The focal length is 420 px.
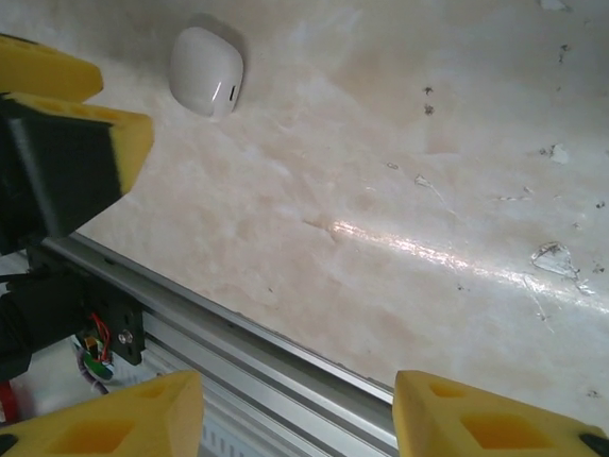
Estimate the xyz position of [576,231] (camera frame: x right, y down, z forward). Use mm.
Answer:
(107, 1, 165)

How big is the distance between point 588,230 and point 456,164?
5.6 cm

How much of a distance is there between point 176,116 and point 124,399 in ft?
0.762

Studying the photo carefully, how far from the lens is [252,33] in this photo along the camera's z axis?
0.224 metres

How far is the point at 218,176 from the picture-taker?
26.9cm

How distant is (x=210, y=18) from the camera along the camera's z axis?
237 millimetres

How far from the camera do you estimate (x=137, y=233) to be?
34.1 centimetres

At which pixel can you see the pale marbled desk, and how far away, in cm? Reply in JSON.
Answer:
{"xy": [434, 186], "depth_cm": 19.2}

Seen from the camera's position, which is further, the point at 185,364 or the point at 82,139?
the point at 185,364

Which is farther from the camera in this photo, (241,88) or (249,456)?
(249,456)

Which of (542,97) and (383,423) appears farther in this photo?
(383,423)

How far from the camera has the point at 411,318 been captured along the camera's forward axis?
0.218 meters

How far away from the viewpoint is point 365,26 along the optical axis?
0.622 feet

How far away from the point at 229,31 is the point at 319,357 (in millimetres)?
201

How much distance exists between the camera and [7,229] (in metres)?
0.169

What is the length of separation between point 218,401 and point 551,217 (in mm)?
287

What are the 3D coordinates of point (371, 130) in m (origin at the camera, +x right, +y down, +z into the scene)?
(0.032, -0.047, 0.202)

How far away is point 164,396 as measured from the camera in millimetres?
76
